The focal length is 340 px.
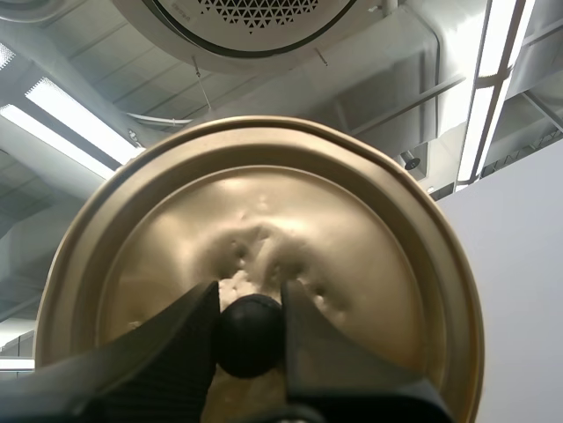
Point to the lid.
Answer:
(264,203)

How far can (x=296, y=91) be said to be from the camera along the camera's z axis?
165.8 cm

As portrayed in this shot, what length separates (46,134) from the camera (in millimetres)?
1190

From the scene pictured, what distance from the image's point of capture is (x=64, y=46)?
1290 mm

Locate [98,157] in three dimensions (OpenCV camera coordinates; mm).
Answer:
(-737, -193, 1337)

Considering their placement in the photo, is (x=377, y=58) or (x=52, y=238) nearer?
(x=377, y=58)

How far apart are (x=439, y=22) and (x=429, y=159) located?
1.370m

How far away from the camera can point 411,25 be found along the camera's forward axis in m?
1.513

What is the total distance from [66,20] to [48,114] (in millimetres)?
361

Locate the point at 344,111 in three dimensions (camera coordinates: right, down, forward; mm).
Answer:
(305, -496, 1791)

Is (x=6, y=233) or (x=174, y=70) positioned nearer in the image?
(x=174, y=70)

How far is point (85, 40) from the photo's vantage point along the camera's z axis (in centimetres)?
129.3

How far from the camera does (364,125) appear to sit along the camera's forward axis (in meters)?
1.906

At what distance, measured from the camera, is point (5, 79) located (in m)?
1.023

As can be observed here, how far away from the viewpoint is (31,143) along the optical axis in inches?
52.61

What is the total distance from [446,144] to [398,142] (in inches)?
29.68

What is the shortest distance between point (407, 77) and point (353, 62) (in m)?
0.310

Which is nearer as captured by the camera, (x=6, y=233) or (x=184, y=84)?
(x=184, y=84)
